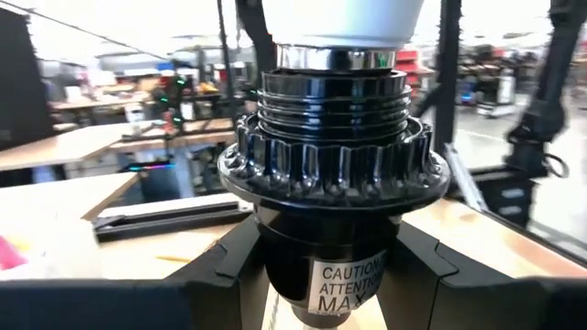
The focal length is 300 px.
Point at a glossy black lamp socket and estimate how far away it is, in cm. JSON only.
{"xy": [333, 165], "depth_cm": 6.4}
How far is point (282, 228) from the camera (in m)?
0.072
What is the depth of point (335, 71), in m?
0.065
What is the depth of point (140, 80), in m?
3.493
